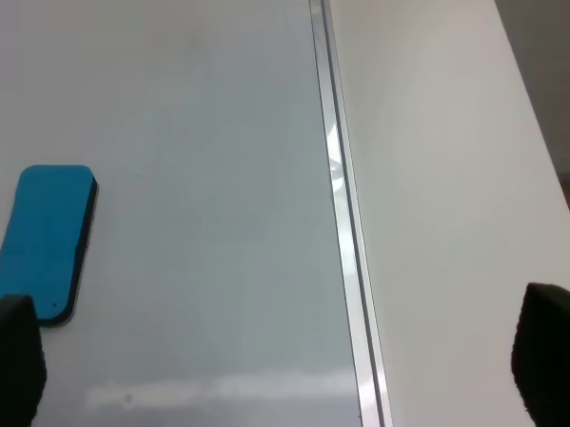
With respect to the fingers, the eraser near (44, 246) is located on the left.
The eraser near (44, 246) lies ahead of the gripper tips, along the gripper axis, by 23 cm.
